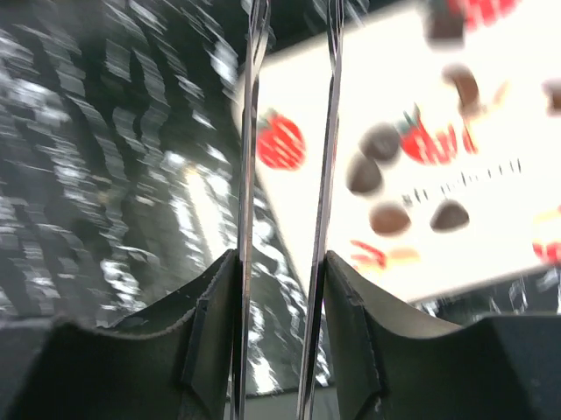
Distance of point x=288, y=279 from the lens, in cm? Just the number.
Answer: 36.2
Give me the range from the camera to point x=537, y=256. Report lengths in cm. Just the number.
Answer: 32.6
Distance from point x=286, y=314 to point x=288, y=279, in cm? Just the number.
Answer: 4.3
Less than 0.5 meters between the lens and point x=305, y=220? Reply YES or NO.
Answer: YES
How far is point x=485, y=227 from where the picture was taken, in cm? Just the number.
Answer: 32.5
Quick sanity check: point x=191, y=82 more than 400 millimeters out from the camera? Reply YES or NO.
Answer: NO
